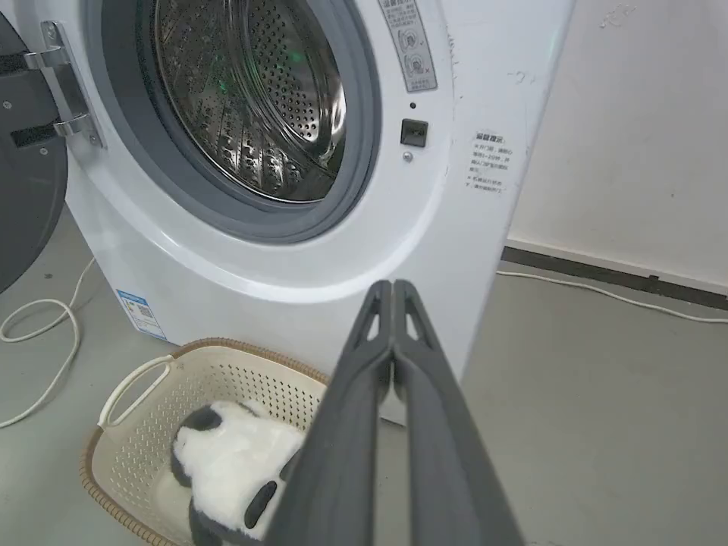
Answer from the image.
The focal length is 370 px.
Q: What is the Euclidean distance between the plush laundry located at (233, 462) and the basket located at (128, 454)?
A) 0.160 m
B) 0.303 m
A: A
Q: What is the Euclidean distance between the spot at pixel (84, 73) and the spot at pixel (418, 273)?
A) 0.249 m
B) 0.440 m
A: B
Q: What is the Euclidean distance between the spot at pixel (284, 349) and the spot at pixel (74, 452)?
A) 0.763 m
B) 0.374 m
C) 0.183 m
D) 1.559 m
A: B
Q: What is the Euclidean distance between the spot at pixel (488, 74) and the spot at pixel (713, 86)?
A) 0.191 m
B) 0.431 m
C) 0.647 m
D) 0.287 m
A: C
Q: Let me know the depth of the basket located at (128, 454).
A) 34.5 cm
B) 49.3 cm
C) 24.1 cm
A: B
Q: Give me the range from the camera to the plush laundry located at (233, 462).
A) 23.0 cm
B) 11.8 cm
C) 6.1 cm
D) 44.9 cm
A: D
